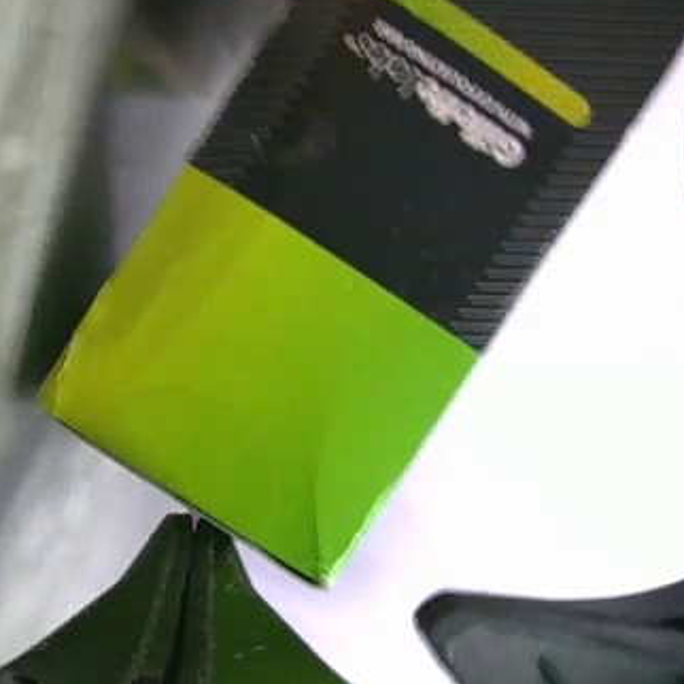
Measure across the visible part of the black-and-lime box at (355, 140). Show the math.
Real size ≈ 5.3 cm
Opposite edges: (248, 72), (540, 258)
Apparent size = √((540 − 248)² + (258 − 72)²) = 346 px
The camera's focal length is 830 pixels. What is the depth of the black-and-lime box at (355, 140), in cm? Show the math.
Distance = focal length × real size ÷ apparent size = 830 × 5.3 ÷ 346 = 12.7 cm
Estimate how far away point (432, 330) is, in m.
0.127
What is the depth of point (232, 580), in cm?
10.9
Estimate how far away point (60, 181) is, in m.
0.127
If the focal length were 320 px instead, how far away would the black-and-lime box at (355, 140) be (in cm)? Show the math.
Distance = focal length × real size ÷ apparent size = 320 × 5.3 ÷ 346 = 4.9 cm
